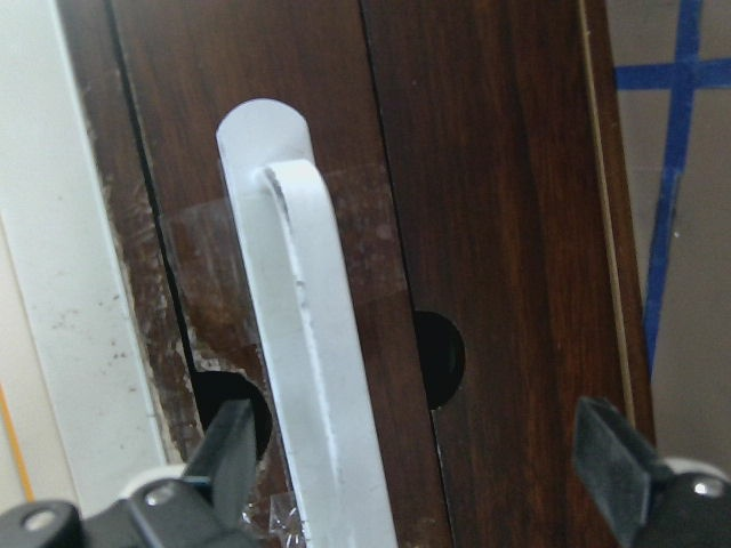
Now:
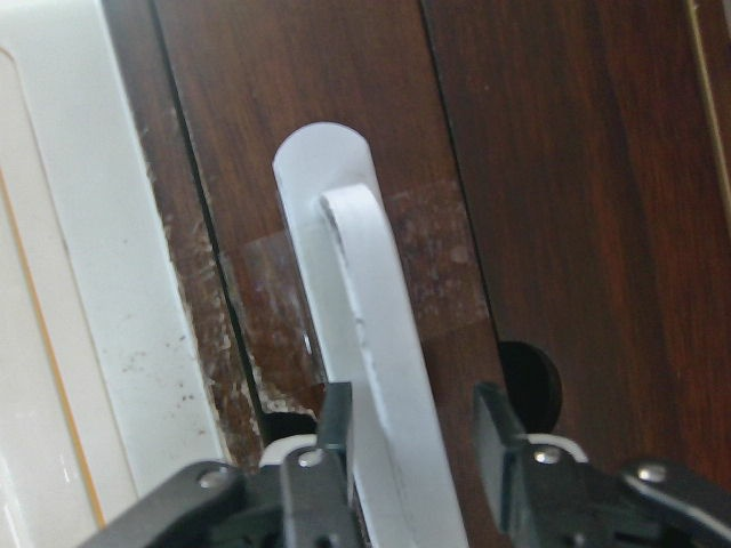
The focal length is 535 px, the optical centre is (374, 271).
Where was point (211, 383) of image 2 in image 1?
[147, 341]
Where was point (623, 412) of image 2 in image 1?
[513, 376]
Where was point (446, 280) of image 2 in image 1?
[371, 254]
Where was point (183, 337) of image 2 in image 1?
[117, 296]
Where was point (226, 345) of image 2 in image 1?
[163, 305]
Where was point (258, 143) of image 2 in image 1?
[202, 112]
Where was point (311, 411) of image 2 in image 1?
[242, 370]
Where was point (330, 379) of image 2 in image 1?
[263, 341]
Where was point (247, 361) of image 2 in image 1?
[182, 321]
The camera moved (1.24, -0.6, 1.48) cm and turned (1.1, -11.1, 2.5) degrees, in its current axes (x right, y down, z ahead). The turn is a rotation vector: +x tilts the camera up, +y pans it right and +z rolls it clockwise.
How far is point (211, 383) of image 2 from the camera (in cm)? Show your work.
Match in image 1: (147, 341)
Lens distortion: small
Without the rotation = (147, 341) rotated by (-1.1, 11.1, -2.5) degrees = (264, 354)
Disparity in x = 264 - 211 = 53 px
Pixels from centre = 264 - 374 = -110 px
Depth = (focal length × move right - pixels from centre × move ahead) / disparity = (535 × 1.24 - (-110) × 1.48) / 53 = (663.4 - (-162.8)) / 53 = 826.2 / 53 = 15.6 cm
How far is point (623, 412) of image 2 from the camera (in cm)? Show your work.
Match in image 1: (513, 376)
Lens distortion: small
Without the rotation = (513, 376) rotated by (-1.1, 11.1, -2.5) degrees = (637, 386)
Disparity in y = 386 - 412 = -26 px
Pixels from centre = 386 - 271 = 115 px
Depth = (focal length × move down - pixels from centre × move ahead) / disparity = (535 × (-0.6) - 115 × 1.48) / (-26) = (-321 - 170.2) / (-26) = -491.2 / (-26) = 18.9 cm
